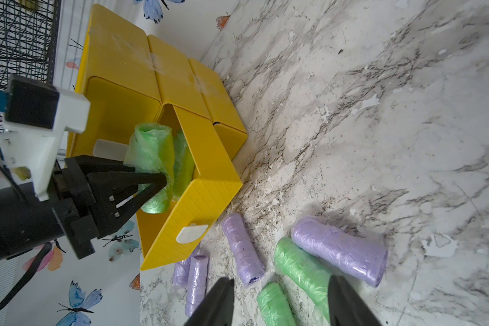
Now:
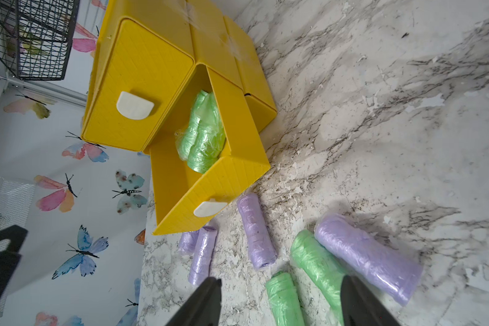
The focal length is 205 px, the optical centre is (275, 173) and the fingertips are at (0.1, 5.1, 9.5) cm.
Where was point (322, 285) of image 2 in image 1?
[305, 285]
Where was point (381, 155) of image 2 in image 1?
[338, 155]
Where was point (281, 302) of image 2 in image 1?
[272, 312]
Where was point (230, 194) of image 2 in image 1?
[210, 216]
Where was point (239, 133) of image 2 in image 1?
[209, 158]
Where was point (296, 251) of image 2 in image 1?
[278, 259]
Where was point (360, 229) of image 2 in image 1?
[329, 225]
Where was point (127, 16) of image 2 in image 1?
[94, 75]
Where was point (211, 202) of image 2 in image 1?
[192, 226]
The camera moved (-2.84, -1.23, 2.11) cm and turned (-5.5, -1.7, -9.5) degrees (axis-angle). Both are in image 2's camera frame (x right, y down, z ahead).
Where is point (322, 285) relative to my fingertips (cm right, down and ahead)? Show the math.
Match in image 1: (305, 285)
Lens distortion: small
Without the rotation = (305, 285) rotated by (5.5, 1.7, 9.5) degrees = (293, 265)
Parallax in x = 293 − 322 = -29 px
Pixels from centre = 293 − 275 = 18 px
Depth = (focal length × move right − pixels from centre × move ahead) ÷ parallax = (205 × (-2.84) − 18 × 2.11) ÷ (-29) = (-582.2 − 37.98) ÷ (-29) = -620.18 ÷ (-29) = 21.4 cm
Right of the camera ≈ 5.0 cm
Down from the camera ≈ 10.9 cm
Offset = (right, down, depth) − fingertips = (5.0, 10.9, 21.4) − (0.1, 5.1, 9.5) = (4.9, 5.8, 11.9) cm
Is that point where the fingertips would close? no
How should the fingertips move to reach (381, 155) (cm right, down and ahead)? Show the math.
Match in image 1: (338, 155)
Lens distortion: small
Without the rotation = (338, 155) rotated by (5.5, 1.7, 9.5) degrees = (349, 146)
Parallax in x = 349 − 381 = -32 px
Pixels from centre = 349 − 275 = 74 px
Depth = (focal length × move right − pixels from centre × move ahead) ÷ parallax = (205 × (-2.84) − 74 × 2.11) ÷ (-32) = (-582.2 − 156.14) ÷ (-32) = -738.34 ÷ (-32) = 23.1 cm
Right of the camera = (x − centre x) × depth ÷ focal length = (381 − 275) × 23.1 ÷ 205 = 11.9 cm
Down from the camera = (y − centre y) × depth ÷ focal length = (155 − 173) × 23.1 ÷ 205 = -2.0 cm
Offset = (right, down, depth) − fingertips = (11.9, -2.0, 23.1) − (0.1, 5.1, 9.5) = (11.8, -7.1, 13.6) cm
Is that point where the fingertips would close? no
